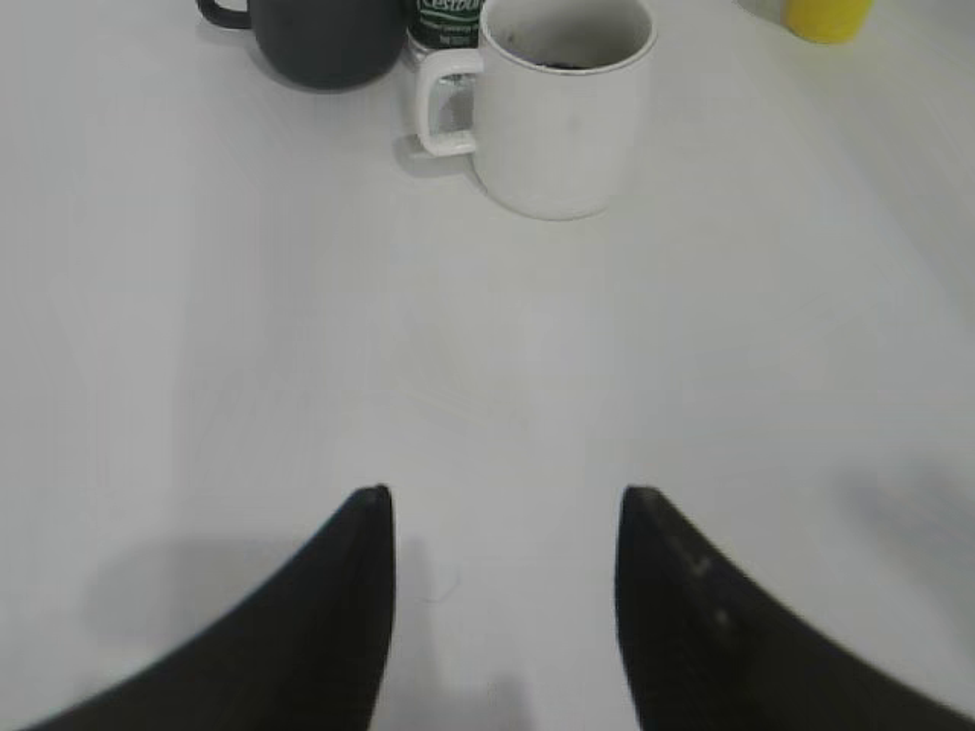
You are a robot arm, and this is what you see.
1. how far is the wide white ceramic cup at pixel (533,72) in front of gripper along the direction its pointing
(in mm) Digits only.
243
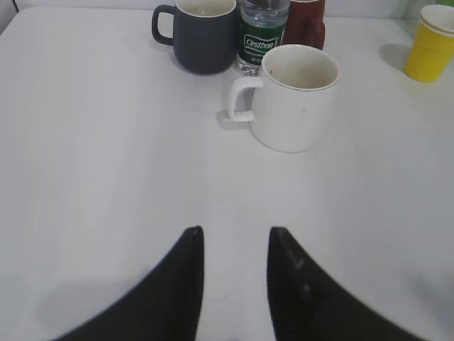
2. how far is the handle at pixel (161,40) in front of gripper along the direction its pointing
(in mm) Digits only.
420
